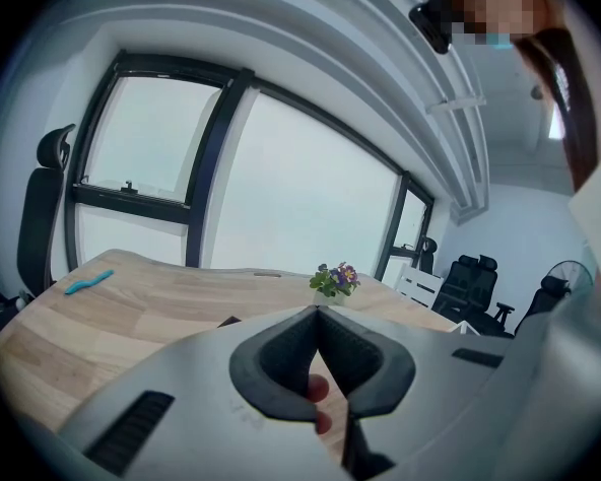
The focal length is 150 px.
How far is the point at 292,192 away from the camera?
992 millimetres

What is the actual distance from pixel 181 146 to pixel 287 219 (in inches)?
30.79

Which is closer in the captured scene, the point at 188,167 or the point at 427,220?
the point at 188,167

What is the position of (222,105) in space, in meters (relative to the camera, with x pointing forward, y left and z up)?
(0.592, 0.421, 0.697)

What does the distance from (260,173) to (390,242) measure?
4.563 feet

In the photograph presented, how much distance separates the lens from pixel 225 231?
89.1 centimetres

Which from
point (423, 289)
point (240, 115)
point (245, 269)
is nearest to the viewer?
point (245, 269)

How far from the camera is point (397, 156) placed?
44.04 inches

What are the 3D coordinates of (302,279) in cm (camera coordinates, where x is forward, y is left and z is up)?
(69.9, -0.6, -18.2)

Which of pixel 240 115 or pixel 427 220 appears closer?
pixel 240 115

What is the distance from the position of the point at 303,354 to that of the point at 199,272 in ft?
1.88

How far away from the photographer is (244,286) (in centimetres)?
51.9

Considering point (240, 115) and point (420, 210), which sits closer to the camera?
point (240, 115)

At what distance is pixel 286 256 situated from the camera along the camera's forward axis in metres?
1.10

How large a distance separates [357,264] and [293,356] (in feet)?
4.88

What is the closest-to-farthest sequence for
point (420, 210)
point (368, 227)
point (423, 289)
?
1. point (423, 289)
2. point (368, 227)
3. point (420, 210)

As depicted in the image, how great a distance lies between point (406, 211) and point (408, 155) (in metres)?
0.76

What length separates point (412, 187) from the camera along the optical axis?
4.660ft

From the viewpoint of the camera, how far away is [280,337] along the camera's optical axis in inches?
2.74

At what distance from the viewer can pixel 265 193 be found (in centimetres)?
92.5

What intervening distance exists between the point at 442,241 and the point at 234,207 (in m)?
2.45

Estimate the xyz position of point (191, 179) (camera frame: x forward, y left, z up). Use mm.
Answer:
(664, 560, 304)

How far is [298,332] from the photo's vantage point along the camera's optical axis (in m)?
0.08
